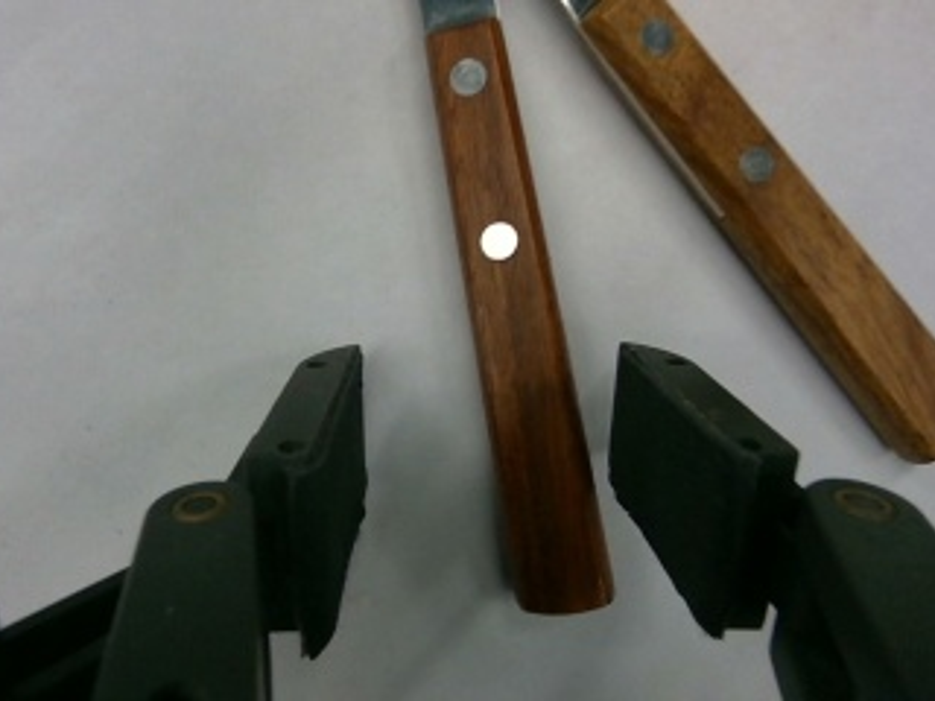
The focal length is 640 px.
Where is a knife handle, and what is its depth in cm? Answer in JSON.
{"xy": [521, 407], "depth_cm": 10.4}
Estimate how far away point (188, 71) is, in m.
0.111
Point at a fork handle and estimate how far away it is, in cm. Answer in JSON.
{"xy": [784, 220], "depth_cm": 10.6}
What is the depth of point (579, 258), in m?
0.114
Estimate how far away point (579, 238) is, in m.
0.114
